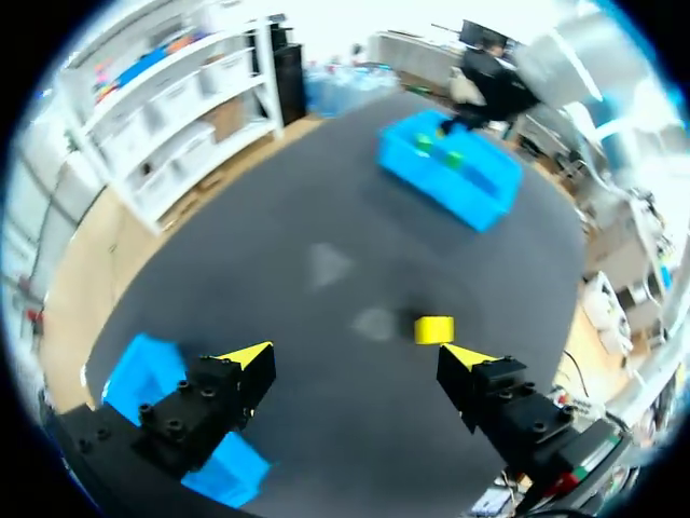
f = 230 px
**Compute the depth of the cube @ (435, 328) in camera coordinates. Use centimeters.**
24

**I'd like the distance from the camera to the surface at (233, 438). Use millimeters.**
184

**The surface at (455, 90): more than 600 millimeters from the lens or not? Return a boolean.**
true

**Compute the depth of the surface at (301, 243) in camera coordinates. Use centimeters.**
31

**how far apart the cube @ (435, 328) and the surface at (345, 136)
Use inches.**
16

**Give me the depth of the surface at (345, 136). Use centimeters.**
42

